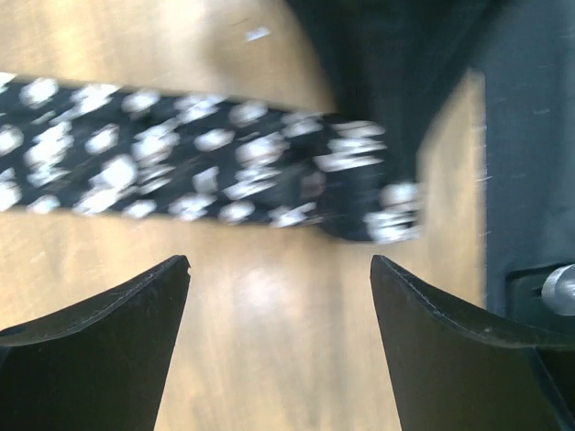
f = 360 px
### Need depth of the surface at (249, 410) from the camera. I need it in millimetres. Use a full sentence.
The distance from the camera to the surface at (249, 410) is 222 mm.

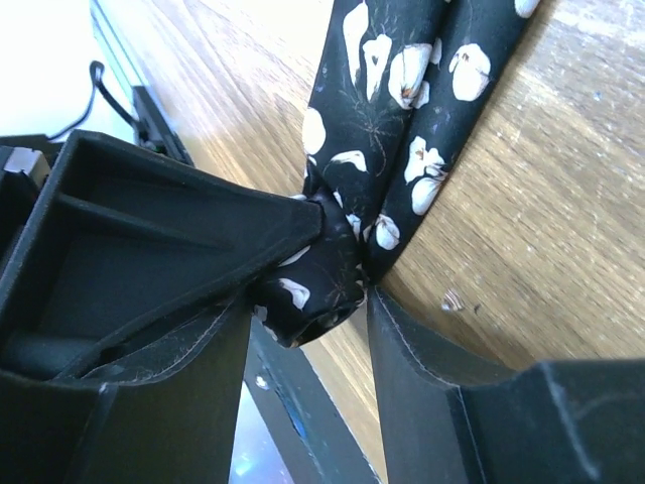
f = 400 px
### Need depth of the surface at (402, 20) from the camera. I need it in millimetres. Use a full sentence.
The distance from the camera to the surface at (402, 20) is 96 mm.

